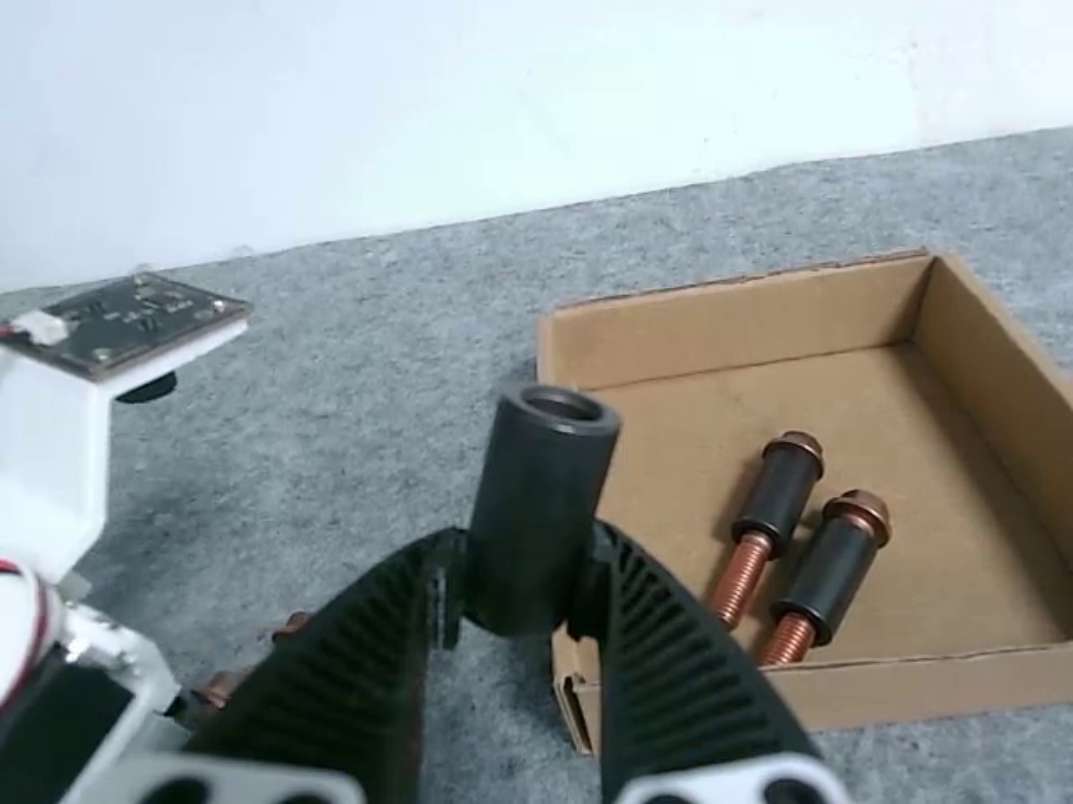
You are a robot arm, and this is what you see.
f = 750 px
Does the right half of the photo contain more or less of the box at pixel (738, 327) than the left half?
more

Moving the box at pixel (738, 327) which way, right or left, would make it more off-centre in the picture?
right

